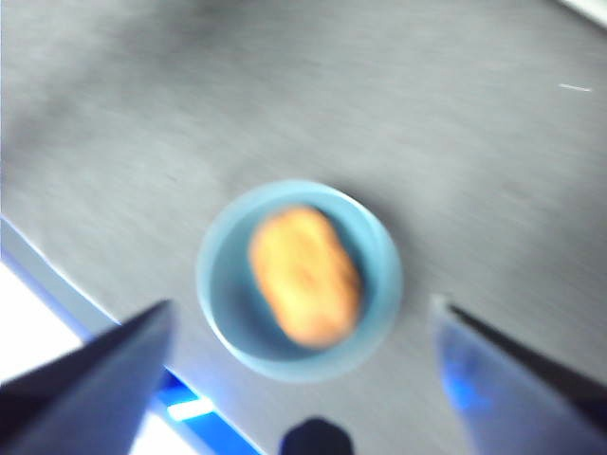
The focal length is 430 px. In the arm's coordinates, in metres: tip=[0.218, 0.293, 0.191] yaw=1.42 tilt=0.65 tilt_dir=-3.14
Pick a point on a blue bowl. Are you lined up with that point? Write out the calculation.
Blue bowl: pixel (239, 315)
Going straight down, the gripper lands at: (333, 326)
Error right in the picture ≈ -0.063 m
Error up in the picture ≈ 0.008 m
Picture right, in the arm's axes = (cos(yaw), sin(yaw)) = (cos(1.42), sin(1.42)) = (0.150, 0.989)
Picture up, in the arm's axes = (-sin(yaw), cos(yaw)) = (-0.989, 0.150)
Move = error right * picture right + error up * picture up = -0.063 * (0.150, 0.989) + 0.008 * (-0.989, 0.150) = (-0.017, -0.061) m
Target = tip + move = (0.218, 0.293) + (-0.017, -0.061) = (0.201, 0.232) m
Length of the move = sqrt((-0.017)^2 + (-0.061)^2) = 0.063 m
Lined up (within 0.02 m)? 0.063 >= 0.02, so no
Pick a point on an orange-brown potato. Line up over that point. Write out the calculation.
Orange-brown potato: pixel (306, 275)
Going straight down, the gripper lands at: (333, 326)
Error right in the picture ≈ -0.016 m
Error up in the picture ≈ 0.030 m
Picture right, in the arm's axes = (cos(yaw), sin(yaw)) = (cos(1.42), sin(1.42)) = (0.150, 0.989)
Picture up, in the arm's axes = (-sin(yaw), cos(yaw)) = (-0.989, 0.150)
Move = error right * picture right + error up * picture up = -0.016 * (0.150, 0.989) + 0.030 * (-0.989, 0.150) = (-0.032, -0.011) m
Target = tip + move = (0.218, 0.293) + (-0.032, -0.011) = (0.186, 0.282) m
Length of the move = sqrt((-0.032)^2 + (-0.011)^2) = 0.034 m
Lined up already (within 0.02 m)? 0.034 >= 0.02, so no
